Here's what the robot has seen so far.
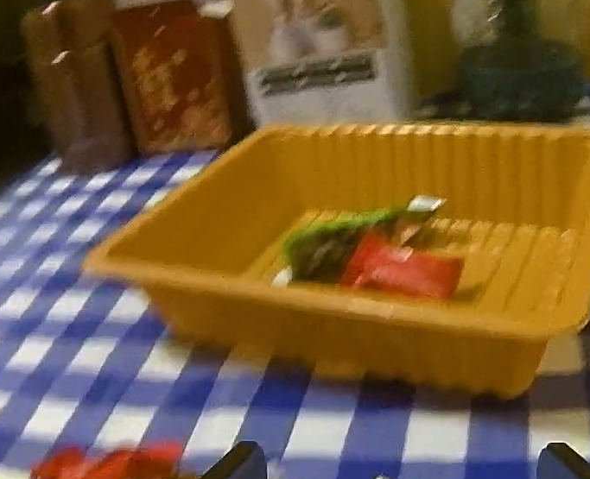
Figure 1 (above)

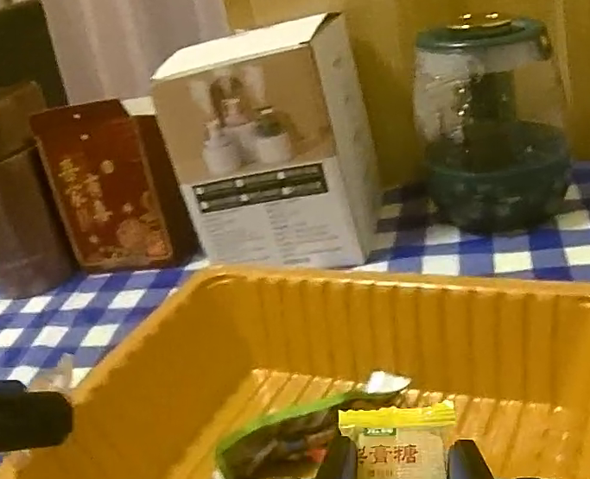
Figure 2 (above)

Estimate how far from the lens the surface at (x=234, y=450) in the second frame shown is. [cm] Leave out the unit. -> 30.9
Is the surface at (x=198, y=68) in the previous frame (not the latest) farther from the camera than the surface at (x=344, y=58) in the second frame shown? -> yes
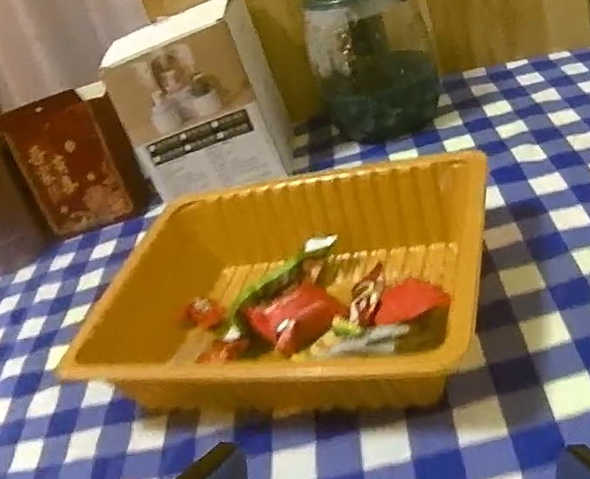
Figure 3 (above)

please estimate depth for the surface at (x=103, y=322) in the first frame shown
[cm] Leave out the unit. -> 42.6
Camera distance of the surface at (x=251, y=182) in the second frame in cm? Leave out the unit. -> 50.0
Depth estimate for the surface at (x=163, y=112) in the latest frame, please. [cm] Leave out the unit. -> 61.6
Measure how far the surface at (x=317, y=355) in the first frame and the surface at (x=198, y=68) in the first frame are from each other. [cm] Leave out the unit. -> 39.6
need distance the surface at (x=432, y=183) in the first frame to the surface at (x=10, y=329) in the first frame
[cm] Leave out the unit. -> 32.2
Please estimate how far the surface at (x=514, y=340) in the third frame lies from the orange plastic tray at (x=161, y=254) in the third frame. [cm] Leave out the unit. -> 28.6
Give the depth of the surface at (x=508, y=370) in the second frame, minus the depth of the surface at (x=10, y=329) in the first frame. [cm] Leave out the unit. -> -11.1
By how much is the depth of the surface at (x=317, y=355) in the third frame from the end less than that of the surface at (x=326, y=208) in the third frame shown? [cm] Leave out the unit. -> 18.1
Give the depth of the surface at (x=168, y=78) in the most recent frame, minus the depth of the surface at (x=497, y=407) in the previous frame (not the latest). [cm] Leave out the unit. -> 26.0
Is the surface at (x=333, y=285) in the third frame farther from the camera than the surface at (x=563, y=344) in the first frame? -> yes
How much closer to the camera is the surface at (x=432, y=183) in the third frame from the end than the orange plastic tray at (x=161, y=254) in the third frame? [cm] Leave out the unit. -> 8.1
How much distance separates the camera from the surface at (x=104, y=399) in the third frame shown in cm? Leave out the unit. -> 47.3
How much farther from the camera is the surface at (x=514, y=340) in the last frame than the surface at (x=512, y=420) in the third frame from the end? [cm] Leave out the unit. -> 11.3
